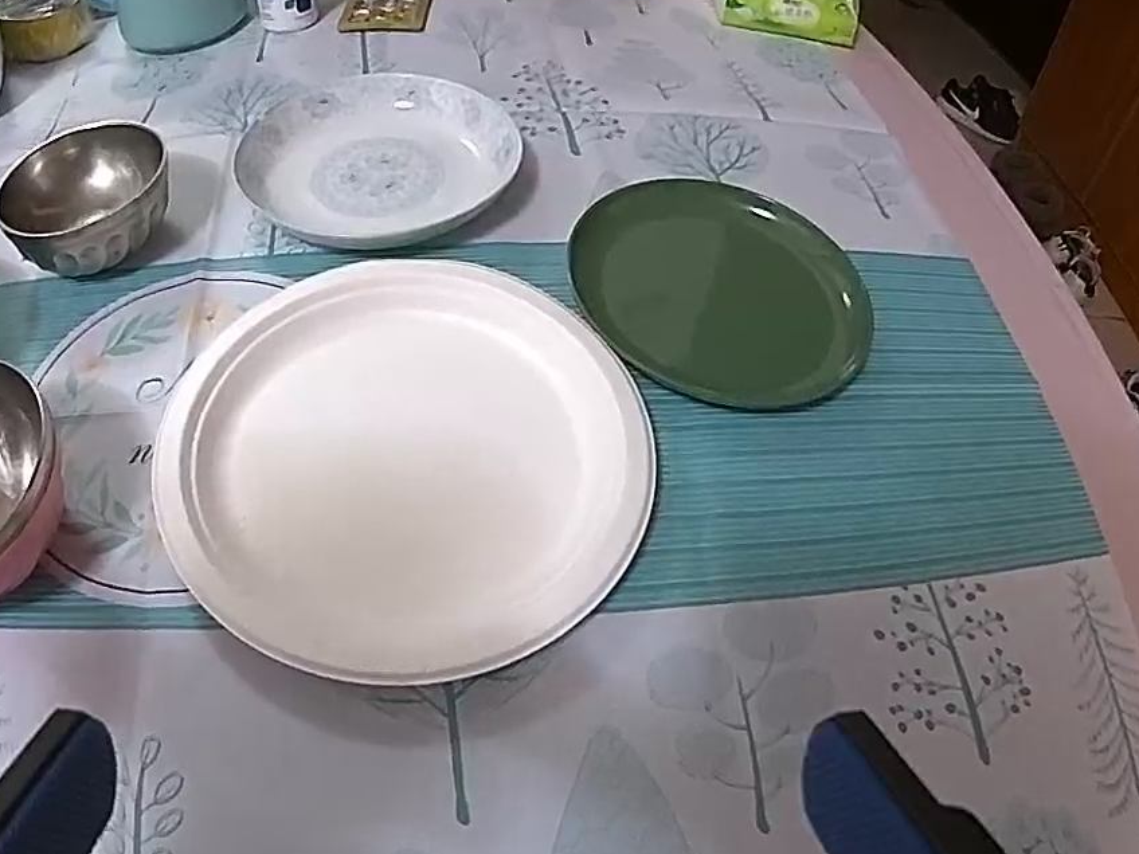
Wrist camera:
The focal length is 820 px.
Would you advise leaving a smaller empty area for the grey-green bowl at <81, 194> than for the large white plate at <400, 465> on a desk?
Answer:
yes
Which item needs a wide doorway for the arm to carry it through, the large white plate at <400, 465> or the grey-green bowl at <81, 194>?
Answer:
the large white plate
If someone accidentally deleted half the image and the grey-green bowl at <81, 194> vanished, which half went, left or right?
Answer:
left
